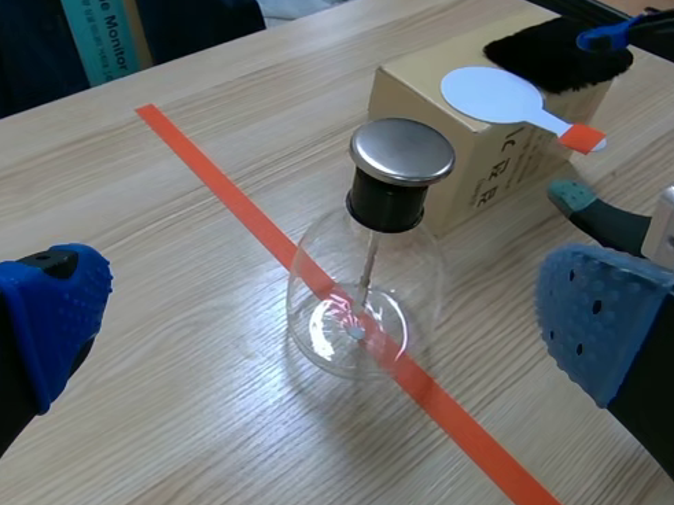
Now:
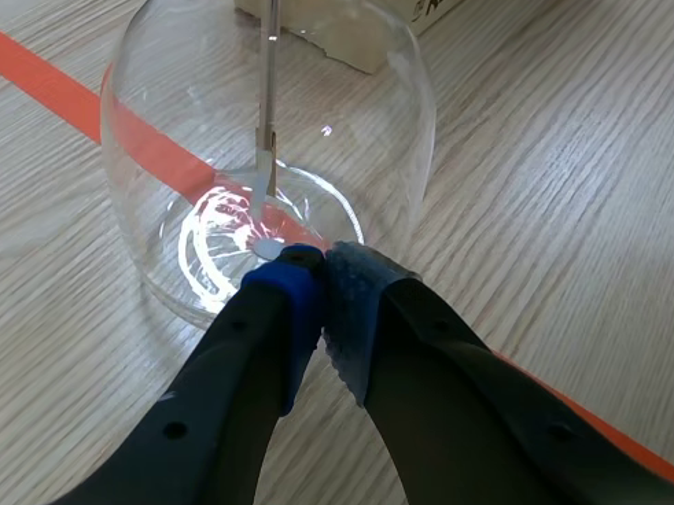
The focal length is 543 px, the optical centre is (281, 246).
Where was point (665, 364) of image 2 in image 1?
[561, 440]
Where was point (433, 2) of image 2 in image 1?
[482, 200]
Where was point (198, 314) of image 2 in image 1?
[315, 357]
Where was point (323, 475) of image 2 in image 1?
[363, 449]
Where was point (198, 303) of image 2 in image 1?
[315, 351]
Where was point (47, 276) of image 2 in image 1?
[240, 322]
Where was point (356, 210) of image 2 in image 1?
[407, 321]
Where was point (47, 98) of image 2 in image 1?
[246, 220]
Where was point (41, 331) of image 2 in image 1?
[235, 350]
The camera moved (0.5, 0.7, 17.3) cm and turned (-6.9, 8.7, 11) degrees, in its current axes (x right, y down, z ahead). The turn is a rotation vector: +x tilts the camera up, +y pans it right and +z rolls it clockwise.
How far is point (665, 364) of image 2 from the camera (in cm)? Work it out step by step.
Match in image 1: (561, 440)
Lens distortion: small
Without the rotation = (561, 440) rotated by (6.9, -8.7, -11) degrees = (480, 316)
Parallax in x = 480 - 665 = -185 px
Pixels from centre = 480 - 281 = 199 px
Depth = (focal length * move right - pixels from centre * move ahead) / parallax = (543 * 0.5 - 199 * 17.3) / (-185) = (271.5 - 3442.7) / (-185) = -3171.2 / (-185) = 17.1 cm
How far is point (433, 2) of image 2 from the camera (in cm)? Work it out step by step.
Match in image 1: (482, 200)
Lens distortion: small
Without the rotation = (482, 200) rotated by (6.9, -8.7, -11) degrees = (378, 107)
Parallax in y = 107 - 2 = 105 px
Pixels from centre = 107 - 246 = -139 px
Depth = (focal length * move down - pixels from centre * move ahead) / parallax = (543 * 0.7 - (-139) * 17.3) / 105 = (380.1 - (-2404.7)) / 105 = 2784.8 / 105 = 26.5 cm
